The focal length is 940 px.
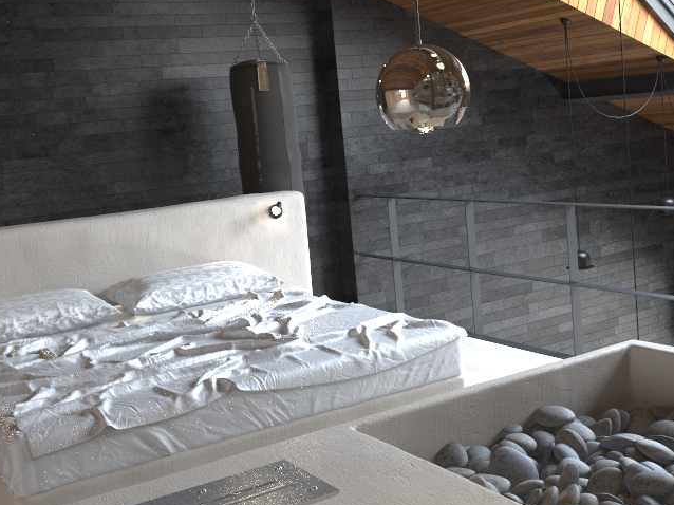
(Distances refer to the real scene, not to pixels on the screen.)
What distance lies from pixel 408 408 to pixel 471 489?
70cm

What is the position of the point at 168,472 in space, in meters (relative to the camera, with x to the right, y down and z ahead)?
(-0.57, 0.74, 3.19)

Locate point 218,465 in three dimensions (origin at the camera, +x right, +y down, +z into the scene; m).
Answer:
(-0.33, 0.60, 2.67)

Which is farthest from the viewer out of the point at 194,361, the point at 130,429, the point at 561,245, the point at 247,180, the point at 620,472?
the point at 561,245

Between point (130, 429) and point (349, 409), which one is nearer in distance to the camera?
point (130, 429)

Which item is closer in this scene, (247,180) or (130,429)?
(130,429)

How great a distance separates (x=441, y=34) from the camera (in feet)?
25.3

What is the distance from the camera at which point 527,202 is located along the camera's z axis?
5728 mm

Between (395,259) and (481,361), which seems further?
(395,259)

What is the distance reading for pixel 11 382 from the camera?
143 inches

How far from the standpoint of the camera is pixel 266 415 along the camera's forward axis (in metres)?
3.39

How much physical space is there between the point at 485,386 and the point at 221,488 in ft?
3.51

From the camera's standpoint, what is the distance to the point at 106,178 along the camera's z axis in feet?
21.4

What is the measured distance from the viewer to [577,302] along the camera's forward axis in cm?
554

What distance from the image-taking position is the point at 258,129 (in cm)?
626

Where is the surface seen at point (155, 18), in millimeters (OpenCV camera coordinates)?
(-1286, -1662, 6636)

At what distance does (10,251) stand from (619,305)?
6150 millimetres

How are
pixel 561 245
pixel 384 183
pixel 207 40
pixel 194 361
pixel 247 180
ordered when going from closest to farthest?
pixel 194 361 < pixel 247 180 < pixel 207 40 < pixel 384 183 < pixel 561 245

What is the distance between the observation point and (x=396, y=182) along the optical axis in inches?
299

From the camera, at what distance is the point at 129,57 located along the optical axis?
6.56 m

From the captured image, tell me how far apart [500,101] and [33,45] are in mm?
3921

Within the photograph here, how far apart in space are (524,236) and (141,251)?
166 inches

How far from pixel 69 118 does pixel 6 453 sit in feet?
12.4
